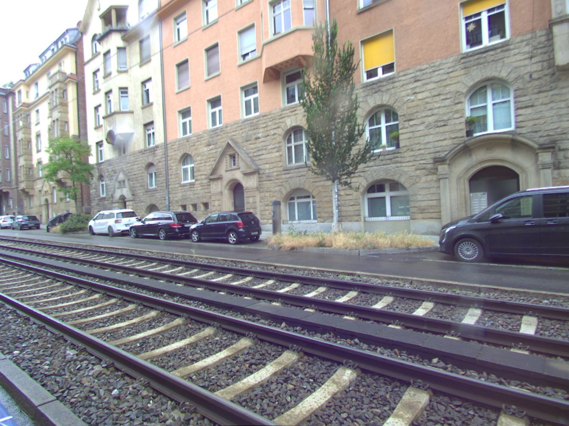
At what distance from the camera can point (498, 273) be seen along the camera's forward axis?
9.43 meters

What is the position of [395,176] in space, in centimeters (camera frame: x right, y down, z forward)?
(479, -152, 1577)

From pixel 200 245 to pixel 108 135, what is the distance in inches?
755

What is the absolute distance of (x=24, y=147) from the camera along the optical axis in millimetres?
42461

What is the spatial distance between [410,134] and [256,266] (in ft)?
32.0

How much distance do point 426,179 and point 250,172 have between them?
9.43 metres

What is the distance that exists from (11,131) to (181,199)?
1607 inches

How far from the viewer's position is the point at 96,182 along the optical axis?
3262 centimetres

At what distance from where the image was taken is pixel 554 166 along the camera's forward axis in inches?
497

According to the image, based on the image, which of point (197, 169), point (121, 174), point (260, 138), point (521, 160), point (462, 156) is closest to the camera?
point (521, 160)

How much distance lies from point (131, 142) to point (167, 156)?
17.8 ft

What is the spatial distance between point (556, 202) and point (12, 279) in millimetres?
13581

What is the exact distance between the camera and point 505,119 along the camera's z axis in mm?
13864

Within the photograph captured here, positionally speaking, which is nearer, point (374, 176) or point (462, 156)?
point (462, 156)

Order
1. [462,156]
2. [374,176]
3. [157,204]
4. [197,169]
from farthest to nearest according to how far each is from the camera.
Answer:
[157,204], [197,169], [374,176], [462,156]

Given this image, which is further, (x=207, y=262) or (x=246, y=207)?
(x=246, y=207)

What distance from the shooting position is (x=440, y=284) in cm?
1474

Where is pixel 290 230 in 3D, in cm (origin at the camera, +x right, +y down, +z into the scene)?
(21, 78, 1589)

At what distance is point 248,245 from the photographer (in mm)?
15333

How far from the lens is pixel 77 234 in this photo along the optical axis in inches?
1012

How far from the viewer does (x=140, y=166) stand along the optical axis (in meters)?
27.9

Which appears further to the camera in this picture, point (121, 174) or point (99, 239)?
point (121, 174)

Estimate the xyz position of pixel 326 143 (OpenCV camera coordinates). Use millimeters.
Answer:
(1597, -2625, 13907)
